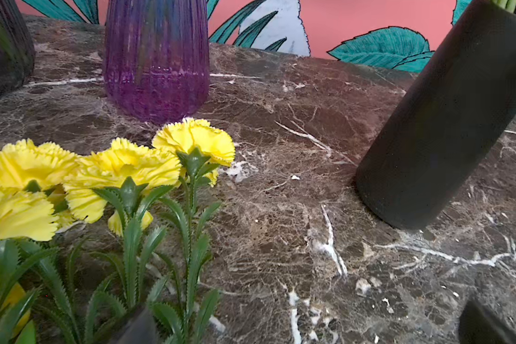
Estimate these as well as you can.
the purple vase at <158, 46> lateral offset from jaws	133 millimetres to the left.
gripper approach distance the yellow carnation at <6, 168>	108 millimetres.
